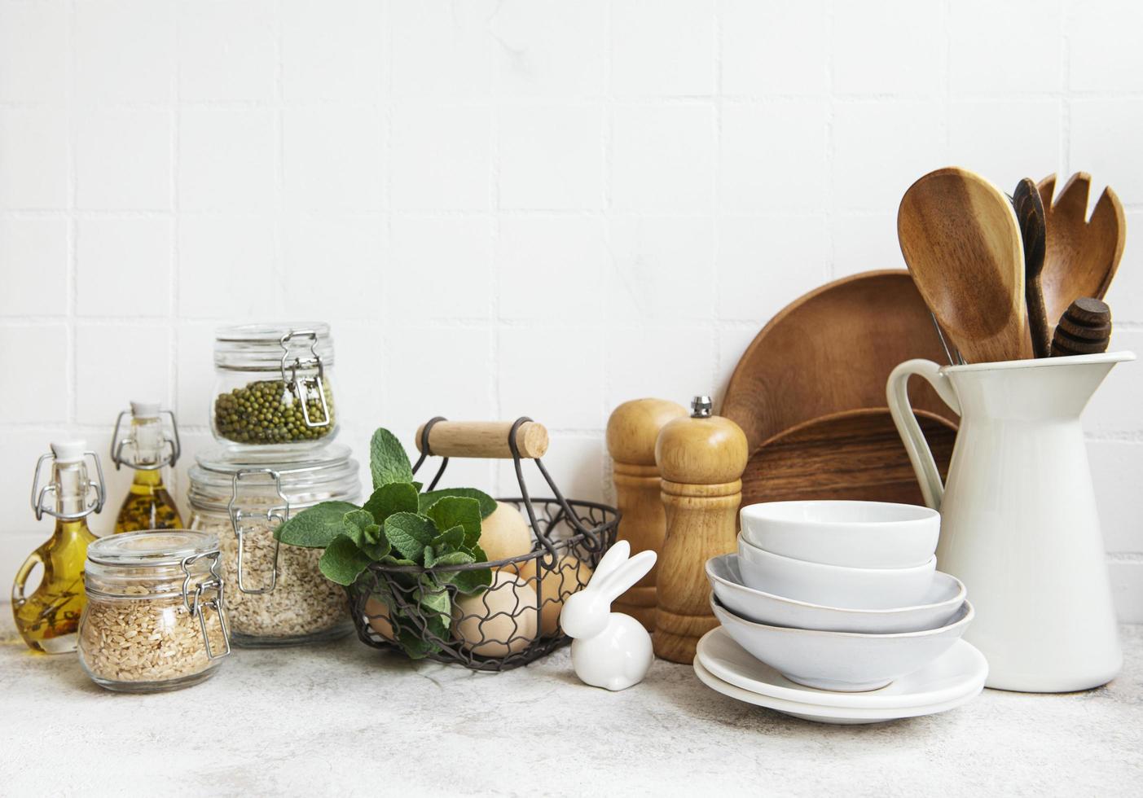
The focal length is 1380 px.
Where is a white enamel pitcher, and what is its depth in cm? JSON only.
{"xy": [1021, 516], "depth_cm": 90.8}
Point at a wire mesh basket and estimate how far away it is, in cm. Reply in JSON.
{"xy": [515, 580], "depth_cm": 95.0}
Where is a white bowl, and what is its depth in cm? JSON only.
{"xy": [828, 616], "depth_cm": 81.6}
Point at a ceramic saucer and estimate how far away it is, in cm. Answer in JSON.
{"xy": [840, 707], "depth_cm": 82.3}
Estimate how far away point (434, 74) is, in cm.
112.4
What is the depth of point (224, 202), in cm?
113.7
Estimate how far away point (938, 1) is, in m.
1.094
